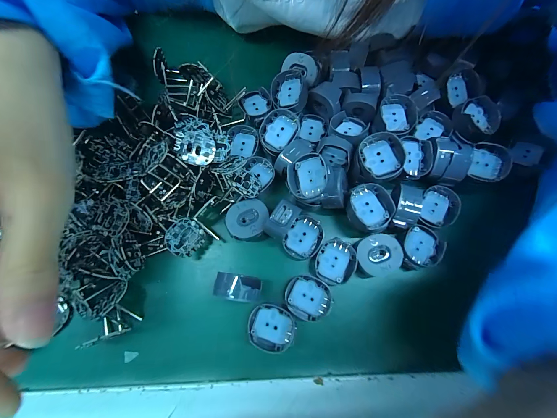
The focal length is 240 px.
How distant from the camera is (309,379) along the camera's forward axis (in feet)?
0.470

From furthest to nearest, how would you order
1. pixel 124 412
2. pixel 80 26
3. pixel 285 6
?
1. pixel 285 6
2. pixel 124 412
3. pixel 80 26

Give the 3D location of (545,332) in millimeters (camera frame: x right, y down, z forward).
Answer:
(89, 41, 79)

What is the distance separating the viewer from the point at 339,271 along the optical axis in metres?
0.155

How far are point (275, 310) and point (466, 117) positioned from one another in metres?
0.181

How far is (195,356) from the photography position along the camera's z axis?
155mm

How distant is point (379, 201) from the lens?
152mm

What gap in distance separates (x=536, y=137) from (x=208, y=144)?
22.8 cm

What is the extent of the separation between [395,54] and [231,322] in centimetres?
22.4

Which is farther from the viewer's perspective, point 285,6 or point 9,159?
point 285,6

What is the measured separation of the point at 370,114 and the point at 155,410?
9.10 inches

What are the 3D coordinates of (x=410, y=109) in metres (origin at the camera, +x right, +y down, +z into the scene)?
(0.092, -0.069, 0.167)

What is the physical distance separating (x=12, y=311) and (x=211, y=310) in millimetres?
100

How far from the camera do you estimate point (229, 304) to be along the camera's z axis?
0.548 ft

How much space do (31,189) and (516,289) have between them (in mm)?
186

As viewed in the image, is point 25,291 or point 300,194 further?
point 300,194

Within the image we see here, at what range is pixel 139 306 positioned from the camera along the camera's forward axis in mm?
158

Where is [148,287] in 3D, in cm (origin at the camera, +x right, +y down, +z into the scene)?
(-8.7, 5.2, 16.2)

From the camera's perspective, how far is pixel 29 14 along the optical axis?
108mm

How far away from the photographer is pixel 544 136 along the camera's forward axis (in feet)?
0.539

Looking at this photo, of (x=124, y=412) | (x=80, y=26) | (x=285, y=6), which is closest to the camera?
(x=80, y=26)

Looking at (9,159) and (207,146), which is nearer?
(9,159)

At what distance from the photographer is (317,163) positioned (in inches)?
5.66
